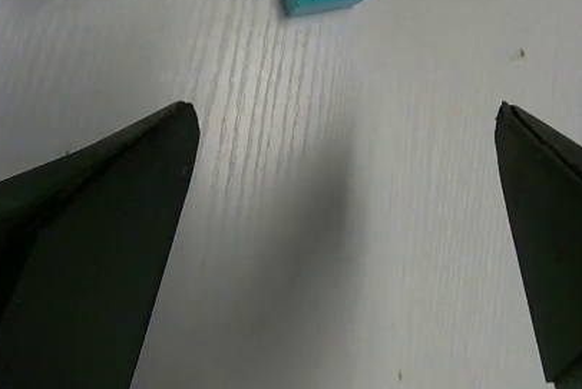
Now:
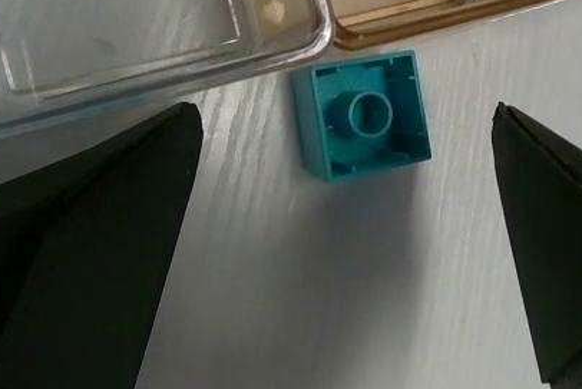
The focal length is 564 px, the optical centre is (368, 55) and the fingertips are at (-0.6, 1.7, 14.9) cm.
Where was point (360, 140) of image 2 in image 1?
out of view
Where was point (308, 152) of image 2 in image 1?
[287, 2]
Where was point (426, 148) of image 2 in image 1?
out of view
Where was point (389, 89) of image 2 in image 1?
out of view
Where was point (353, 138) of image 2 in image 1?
out of view
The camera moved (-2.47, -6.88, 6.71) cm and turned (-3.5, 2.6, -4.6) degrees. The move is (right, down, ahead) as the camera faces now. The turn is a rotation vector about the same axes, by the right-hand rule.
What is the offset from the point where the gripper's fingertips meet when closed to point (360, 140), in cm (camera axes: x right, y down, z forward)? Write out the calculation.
In image 1: out of view, so can't triangulate
Depth ≈ 15.8 cm
Right of the camera = (x - centre x) × depth / focal length = (360 - 368) × 15.8 / 564 = -0.2 cm
Down from the camera = (y - centre y) × depth / focal length = (140 - 55) × 15.8 / 564 = 2.4 cm
From the fingertips = (right, down, depth) - fingertips = (-0.2, 2.4, 15.8) - (-0.6, 1.7, 14.9) = (0.4, 0.7, 0.9) cm
Would the fingertips close on that exact spot? maybe
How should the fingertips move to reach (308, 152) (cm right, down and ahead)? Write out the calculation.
In image 1: (287, 2)
Lens distortion: small
With the camera's turn undone = (287, 2) rotated by (3.5, -2.6, 4.6) degrees = (266, -41)
Shift in y = -41 - 152 = -193 px
Pixels from centre = -41 - 55 = -96 px
Depth = (focal length × move down - pixels from centre × move ahead) / shift = (564 × (-6.88) - (-96) × 6.71) / (-193) = (-3880.32 - (-644.16)) / (-193) = -3236.16 / (-193) = 16.8 cm
Right of the camera = (x - centre x) × depth / focal length = (308 - 368) × 16.8 / 564 = -1.8 cm
Down from the camera = (y - centre y) × depth / focal length = (152 - 55) × 16.8 / 564 = 2.9 cm
From the fingertips = (right, down, depth) - fingertips = (-1.8, 2.9, 16.8) - (-0.6, 1.7, 14.9) = (-1.2, 1.2, 1.9) cm
Would the fingertips close on that exact spot? no
